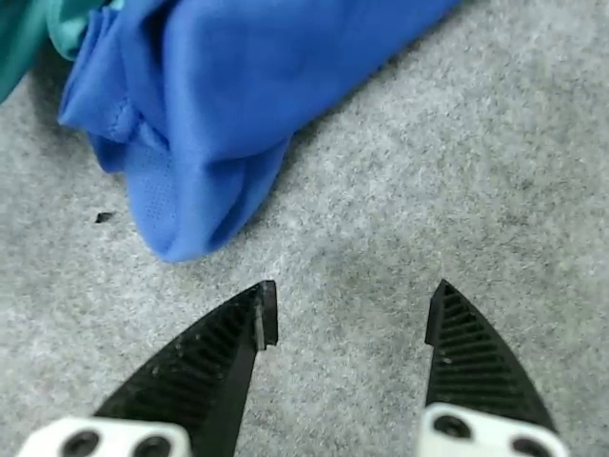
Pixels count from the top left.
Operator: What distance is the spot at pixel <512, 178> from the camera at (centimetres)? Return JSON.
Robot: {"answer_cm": 15.7}
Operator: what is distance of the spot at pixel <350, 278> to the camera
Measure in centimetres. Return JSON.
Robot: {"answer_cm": 16.1}
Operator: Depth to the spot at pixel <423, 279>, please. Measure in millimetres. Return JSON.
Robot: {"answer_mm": 162}
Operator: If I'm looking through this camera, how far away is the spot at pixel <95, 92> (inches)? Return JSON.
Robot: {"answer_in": 4.4}
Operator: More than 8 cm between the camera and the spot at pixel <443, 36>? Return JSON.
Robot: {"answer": true}
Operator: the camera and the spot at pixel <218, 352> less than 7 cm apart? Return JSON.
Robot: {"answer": false}
